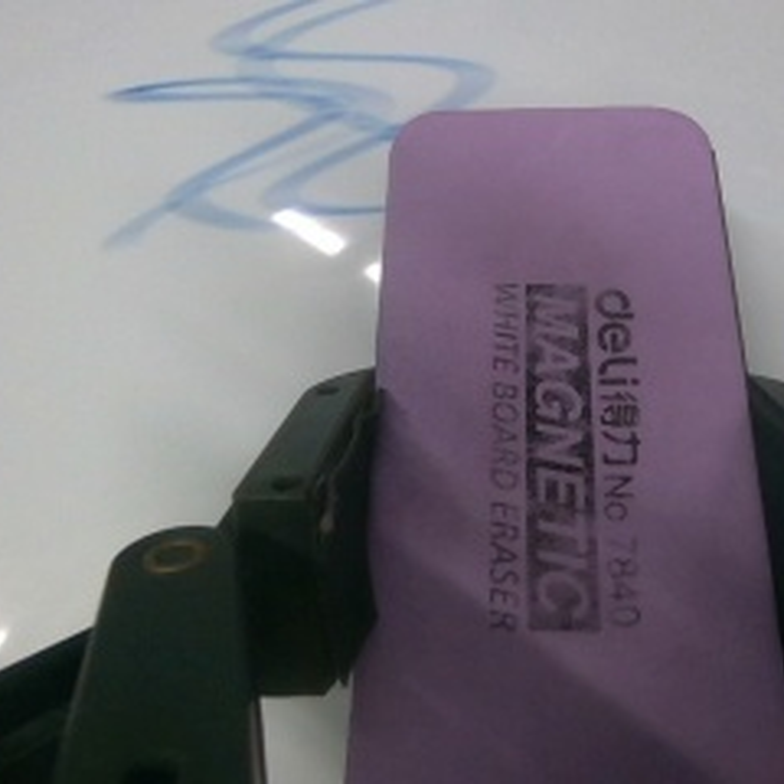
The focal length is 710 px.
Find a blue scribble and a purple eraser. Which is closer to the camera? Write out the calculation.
Blue scribble: pixel (344, 106), depth ≈ 15.0 cm
Purple eraser: pixel (576, 658), depth ≈ 7.9 cm
Depths: 7.9 < 15.0
Closer to the camera: purple eraser
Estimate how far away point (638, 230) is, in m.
0.098
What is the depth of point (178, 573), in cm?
6.3
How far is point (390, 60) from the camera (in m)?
0.154
